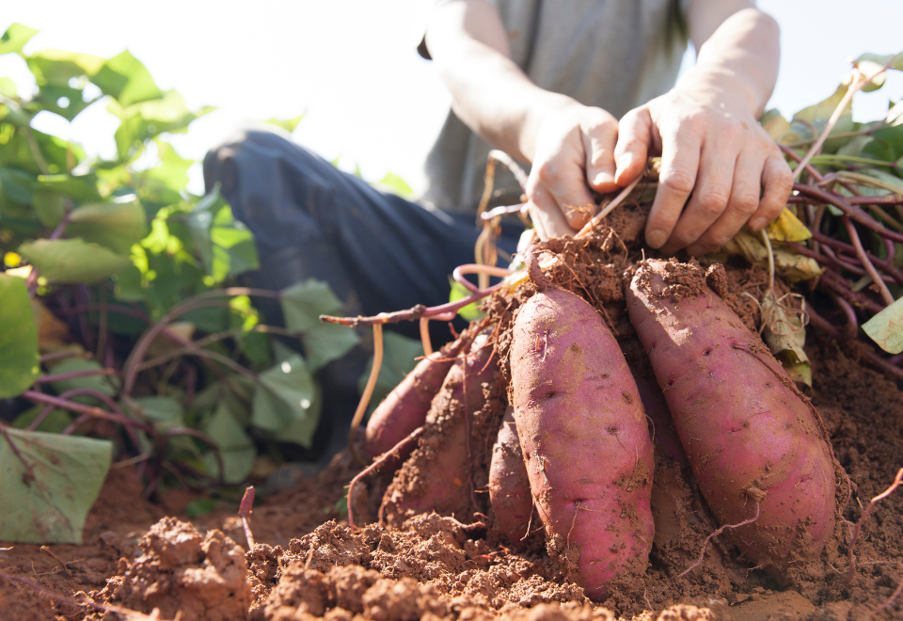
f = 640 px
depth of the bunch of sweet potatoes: 13.4 inches.
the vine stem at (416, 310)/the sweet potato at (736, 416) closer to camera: The sweet potato.
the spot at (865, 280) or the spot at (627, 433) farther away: The spot at (865, 280).
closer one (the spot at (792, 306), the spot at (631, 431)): The spot at (631, 431).
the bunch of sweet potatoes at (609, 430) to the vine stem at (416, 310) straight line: 5.7 inches.
